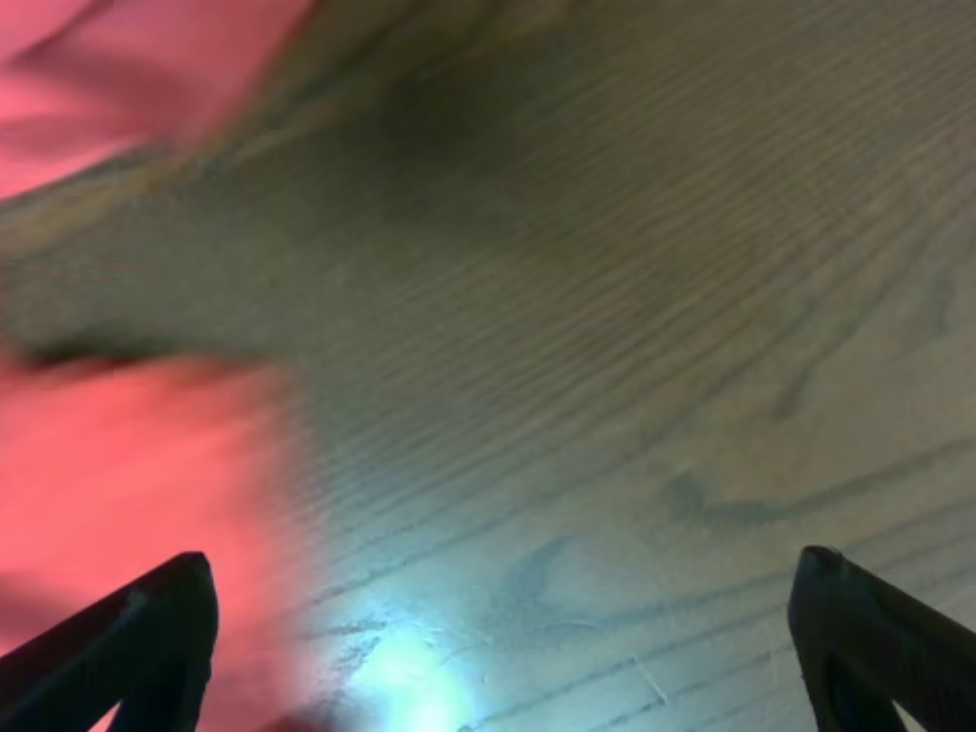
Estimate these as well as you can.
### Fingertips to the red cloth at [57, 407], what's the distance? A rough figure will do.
8 in.

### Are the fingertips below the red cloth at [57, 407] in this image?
Yes.

